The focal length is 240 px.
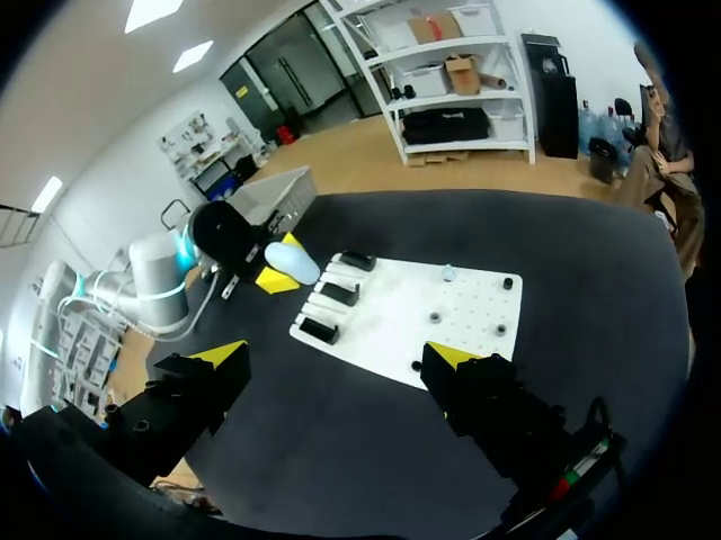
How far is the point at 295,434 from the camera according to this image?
0.242 metres

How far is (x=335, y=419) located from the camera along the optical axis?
9.46 inches

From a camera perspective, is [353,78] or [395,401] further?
[353,78]

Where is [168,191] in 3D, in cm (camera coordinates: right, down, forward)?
(-296.0, -119.4, 307.6)

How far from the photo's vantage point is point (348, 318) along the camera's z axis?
320mm

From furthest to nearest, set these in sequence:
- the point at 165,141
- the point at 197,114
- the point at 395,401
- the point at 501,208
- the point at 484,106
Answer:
1. the point at 197,114
2. the point at 165,141
3. the point at 484,106
4. the point at 501,208
5. the point at 395,401

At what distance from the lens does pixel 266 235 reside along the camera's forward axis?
29.5 centimetres

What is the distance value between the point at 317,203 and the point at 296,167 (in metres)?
2.855

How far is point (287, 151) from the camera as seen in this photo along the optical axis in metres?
3.941

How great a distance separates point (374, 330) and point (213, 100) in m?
5.153

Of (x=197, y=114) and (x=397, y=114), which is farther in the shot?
(x=197, y=114)

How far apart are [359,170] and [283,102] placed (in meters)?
2.760

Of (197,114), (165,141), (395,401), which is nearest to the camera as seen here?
(395,401)

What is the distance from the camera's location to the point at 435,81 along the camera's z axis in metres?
1.208

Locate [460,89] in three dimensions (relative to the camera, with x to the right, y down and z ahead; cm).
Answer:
(77.3, -116.6, 114.5)

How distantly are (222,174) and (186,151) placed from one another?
0.868 meters

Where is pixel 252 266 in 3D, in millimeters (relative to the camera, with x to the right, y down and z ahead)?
(-116, 4, 286)

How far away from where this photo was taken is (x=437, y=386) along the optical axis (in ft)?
0.282

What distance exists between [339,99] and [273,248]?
4.105 m

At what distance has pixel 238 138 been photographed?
3820 millimetres

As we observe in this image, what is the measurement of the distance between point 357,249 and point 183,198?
4.176 m

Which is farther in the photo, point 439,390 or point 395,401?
point 395,401

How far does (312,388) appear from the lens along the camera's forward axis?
27.9cm
